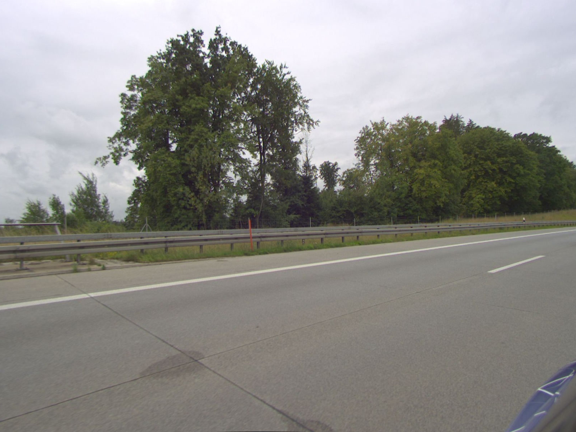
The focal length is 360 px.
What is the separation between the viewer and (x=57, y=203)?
33.5m

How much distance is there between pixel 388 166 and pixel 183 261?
52512mm

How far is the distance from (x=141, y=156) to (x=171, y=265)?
98.5 feet

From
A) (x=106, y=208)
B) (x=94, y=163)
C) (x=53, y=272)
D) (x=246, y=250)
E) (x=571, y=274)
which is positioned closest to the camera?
(x=53, y=272)

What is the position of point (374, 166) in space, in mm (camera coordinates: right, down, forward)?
(14958, -8371, 63424)

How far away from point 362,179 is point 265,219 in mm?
24923

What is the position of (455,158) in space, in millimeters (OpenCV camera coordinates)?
(27254, -9081, 60292)

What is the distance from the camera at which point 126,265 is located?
9590mm

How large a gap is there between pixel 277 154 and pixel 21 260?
34.8 meters

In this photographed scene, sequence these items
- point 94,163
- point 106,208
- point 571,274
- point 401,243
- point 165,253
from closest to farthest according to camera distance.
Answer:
point 571,274 → point 165,253 → point 401,243 → point 94,163 → point 106,208

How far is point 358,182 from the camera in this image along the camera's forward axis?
5663 centimetres

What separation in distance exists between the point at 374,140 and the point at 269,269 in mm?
60799

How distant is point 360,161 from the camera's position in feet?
225

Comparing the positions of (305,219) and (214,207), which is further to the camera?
(305,219)

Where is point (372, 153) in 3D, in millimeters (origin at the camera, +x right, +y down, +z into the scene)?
(13674, -9875, 59451)

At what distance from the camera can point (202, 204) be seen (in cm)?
3304

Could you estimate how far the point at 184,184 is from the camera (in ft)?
110

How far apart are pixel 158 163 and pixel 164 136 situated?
8428 millimetres

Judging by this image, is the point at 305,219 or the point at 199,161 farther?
the point at 305,219

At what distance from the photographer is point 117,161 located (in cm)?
3423

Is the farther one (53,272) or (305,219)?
(305,219)

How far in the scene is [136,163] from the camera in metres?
35.8

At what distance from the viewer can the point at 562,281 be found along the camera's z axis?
27.5 feet
